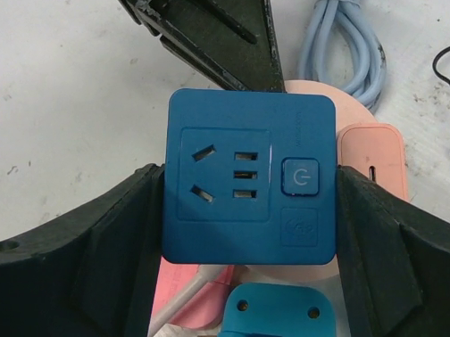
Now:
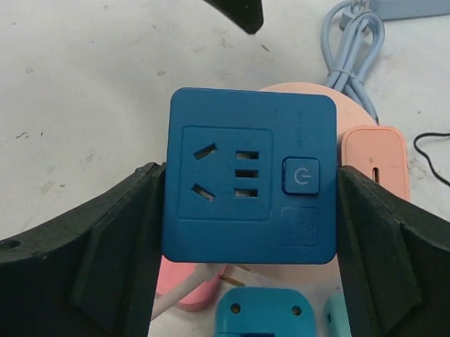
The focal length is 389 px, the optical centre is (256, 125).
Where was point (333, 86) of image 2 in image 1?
[321, 23]
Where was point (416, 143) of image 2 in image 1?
[436, 65]
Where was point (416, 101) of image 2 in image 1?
[433, 6]
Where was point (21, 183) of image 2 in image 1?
[20, 221]
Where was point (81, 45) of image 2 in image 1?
[51, 54]
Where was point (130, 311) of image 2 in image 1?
on the gripper
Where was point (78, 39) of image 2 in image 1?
[46, 48]
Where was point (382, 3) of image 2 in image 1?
out of view
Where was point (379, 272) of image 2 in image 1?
on the gripper
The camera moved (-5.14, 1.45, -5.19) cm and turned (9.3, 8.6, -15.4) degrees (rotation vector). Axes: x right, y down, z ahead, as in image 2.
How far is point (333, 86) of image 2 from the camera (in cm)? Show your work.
Match in image 1: (321, 23)
Lens distortion: small
Corrected for the turn = (321, 23) rotated by (-9.3, -8.6, 15.4) degrees = (277, 101)
Shift in x = 277 - 333 = -56 px
Pixels from centre = 277 - 256 = 21 px
Depth = (focal length * move right - pixels from centre * move ahead) / shift = (389 * (-5.14) - 21 * (-5.19)) / (-56) = (-1999.46 - (-108.99)) / (-56) = -1890.47 / (-56) = 33.8 cm
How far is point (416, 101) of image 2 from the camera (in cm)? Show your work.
Match in image 1: (433, 6)
Lens distortion: small
Corrected for the turn = (433, 6) rotated by (-9.3, -8.6, 15.4) degrees = (378, 116)
Shift in x = 378 - 416 = -38 px
Pixels from centre = 378 - 256 = 122 px
Depth = (focal length * move right - pixels from centre * move ahead) / shift = (389 * (-5.14) - 122 * (-5.19)) / (-38) = (-1999.46 - (-633.18)) / (-38) = -1366.28 / (-38) = 36.0 cm
